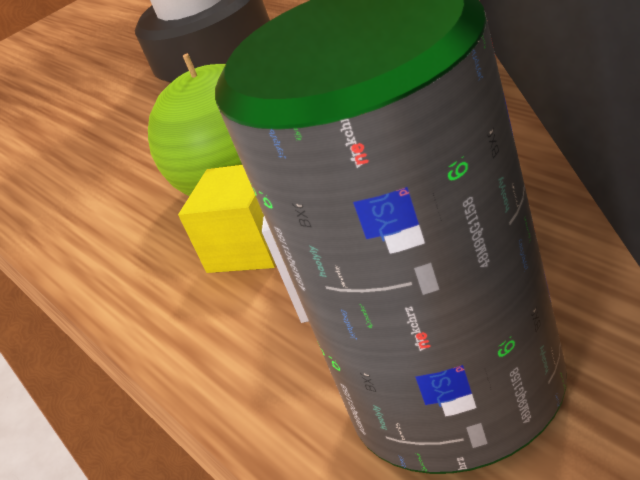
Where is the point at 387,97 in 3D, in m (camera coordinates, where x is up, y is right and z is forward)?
(0.029, 0.014, 0.191)

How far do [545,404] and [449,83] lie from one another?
103 millimetres

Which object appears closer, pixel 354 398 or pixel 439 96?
pixel 439 96

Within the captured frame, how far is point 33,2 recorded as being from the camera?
75.0 centimetres

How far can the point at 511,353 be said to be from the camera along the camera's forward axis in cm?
23.7

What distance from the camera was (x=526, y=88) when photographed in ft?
1.32

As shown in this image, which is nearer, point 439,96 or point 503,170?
point 439,96

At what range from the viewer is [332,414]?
293 millimetres

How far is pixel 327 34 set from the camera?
21.9cm

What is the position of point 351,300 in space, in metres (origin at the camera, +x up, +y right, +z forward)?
(-0.015, 0.008, 0.224)

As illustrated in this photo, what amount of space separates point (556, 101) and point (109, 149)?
0.852 ft

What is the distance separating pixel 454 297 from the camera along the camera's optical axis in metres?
0.22

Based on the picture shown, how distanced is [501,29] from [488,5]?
0.02 metres

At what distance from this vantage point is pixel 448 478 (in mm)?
259

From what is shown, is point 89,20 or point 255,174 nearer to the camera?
point 255,174

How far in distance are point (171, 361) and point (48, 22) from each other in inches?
19.16

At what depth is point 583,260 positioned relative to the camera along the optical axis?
31.5 cm
